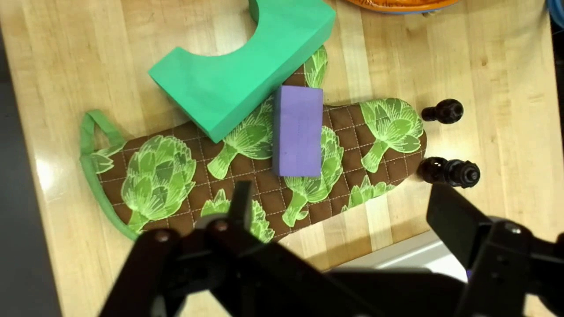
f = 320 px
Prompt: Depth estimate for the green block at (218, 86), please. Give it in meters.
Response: Roughly 0.266 m.

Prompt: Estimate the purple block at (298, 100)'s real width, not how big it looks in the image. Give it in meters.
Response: Roughly 0.041 m.

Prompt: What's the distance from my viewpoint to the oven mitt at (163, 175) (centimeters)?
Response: Roughly 28.8 cm.

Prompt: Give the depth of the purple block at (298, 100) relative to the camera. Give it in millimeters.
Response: Roughly 275 mm.

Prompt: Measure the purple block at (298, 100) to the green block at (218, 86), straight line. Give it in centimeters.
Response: Roughly 6.8 cm.

